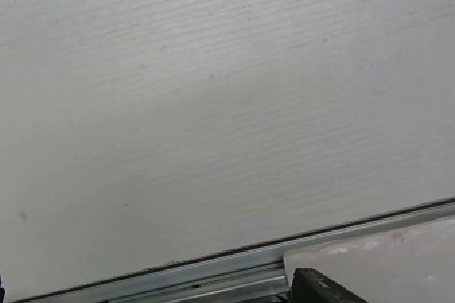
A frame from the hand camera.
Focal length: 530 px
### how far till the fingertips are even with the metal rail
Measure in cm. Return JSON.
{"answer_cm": 7.8}

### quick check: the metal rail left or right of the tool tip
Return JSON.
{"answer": "right"}

